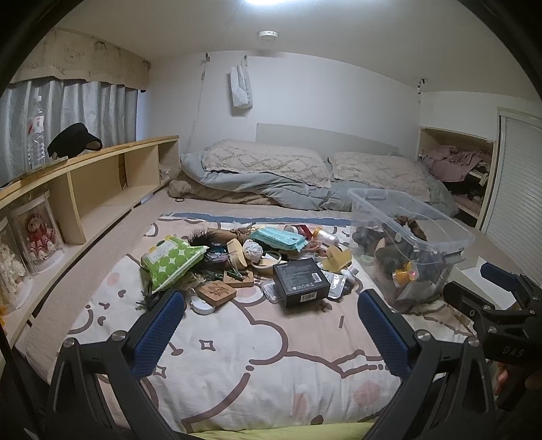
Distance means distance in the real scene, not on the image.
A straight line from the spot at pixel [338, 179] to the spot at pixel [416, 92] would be 128.2 cm long.
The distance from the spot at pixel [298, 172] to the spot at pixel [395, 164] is 69.2 cm.
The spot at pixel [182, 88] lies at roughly 110.4 cm from the camera.
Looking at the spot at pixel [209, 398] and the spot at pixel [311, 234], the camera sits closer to the spot at pixel [209, 398].
